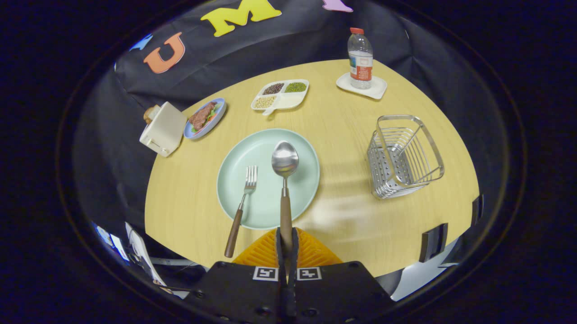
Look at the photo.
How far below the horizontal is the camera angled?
59 deg.

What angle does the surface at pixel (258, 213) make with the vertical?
77 deg.

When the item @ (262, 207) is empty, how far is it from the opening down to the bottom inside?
1 inch.

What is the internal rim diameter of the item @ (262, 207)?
8 inches.

